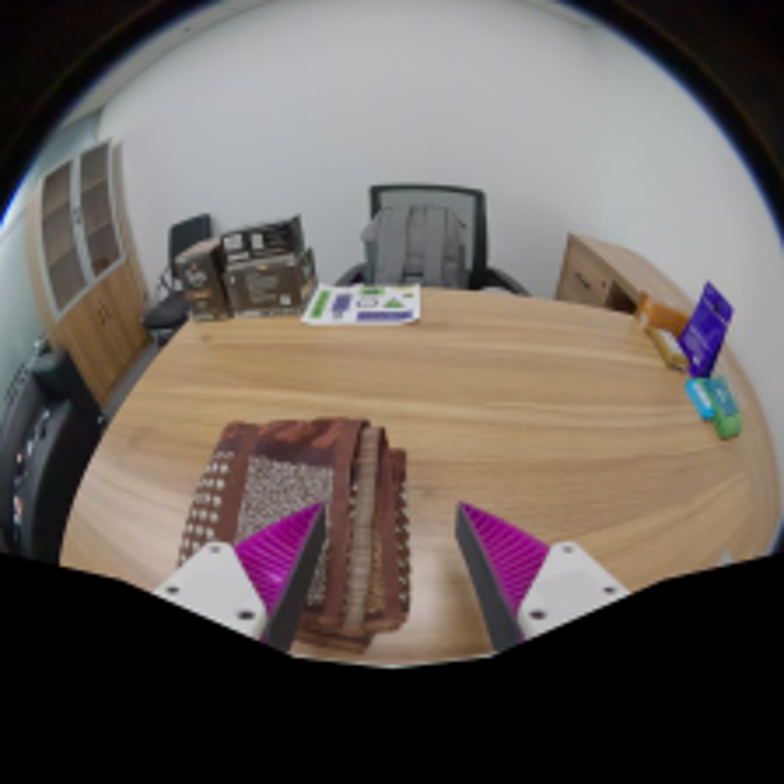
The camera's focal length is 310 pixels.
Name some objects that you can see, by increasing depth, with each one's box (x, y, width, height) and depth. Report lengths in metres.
- brown patterned folded cloth: [178, 420, 232, 231], 0.228 m
- black cardboard box: [220, 217, 84, 49], 0.414 m
- black cardboard box: [175, 238, 56, 84], 0.427 m
- black cardboard box: [224, 248, 94, 70], 0.459 m
- printed paper sheet: [301, 284, 119, 42], 0.523 m
- gray backpack: [360, 206, 109, 84], 0.855 m
- black office chair: [336, 186, 192, 112], 0.919 m
- black office chair: [144, 214, 70, 132], 1.284 m

